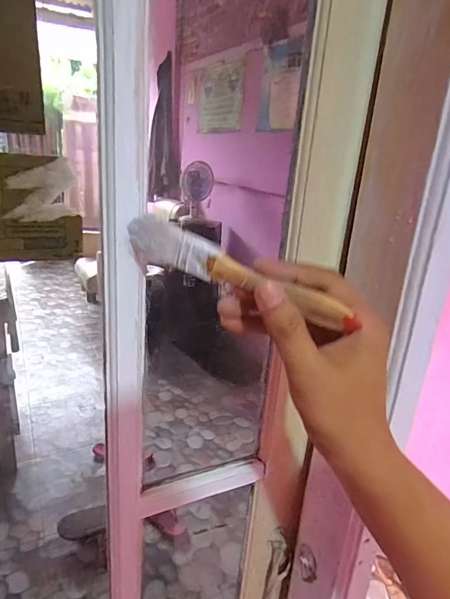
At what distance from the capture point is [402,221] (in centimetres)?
31.7

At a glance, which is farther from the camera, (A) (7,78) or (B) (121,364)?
(B) (121,364)

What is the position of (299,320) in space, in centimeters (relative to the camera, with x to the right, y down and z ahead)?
(4.5, 1.2, 24.7)

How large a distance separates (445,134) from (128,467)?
0.36m

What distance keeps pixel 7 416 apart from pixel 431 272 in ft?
5.51

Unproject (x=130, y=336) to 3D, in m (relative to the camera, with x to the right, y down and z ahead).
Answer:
(-0.073, 0.029, 0.316)

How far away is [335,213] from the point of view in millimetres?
363

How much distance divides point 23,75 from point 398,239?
28.2 cm

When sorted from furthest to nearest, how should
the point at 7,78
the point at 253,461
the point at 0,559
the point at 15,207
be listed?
the point at 0,559 > the point at 253,461 > the point at 15,207 > the point at 7,78

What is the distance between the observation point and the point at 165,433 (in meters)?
1.92

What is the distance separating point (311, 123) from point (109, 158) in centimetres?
16.1

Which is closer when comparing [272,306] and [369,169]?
[272,306]

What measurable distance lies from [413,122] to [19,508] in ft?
5.66

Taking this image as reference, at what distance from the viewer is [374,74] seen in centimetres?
33.1

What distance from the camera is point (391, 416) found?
0.35 metres

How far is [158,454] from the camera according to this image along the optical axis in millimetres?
1737

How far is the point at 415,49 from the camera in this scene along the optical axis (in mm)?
292

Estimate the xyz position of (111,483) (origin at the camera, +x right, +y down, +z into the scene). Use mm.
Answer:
(-101, 165, 368)

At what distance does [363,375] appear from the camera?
0.24 metres

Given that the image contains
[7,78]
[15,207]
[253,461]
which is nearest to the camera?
[7,78]

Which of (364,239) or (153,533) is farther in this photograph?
(153,533)

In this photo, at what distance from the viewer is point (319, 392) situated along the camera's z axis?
244 mm

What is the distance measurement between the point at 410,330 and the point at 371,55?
0.22 meters
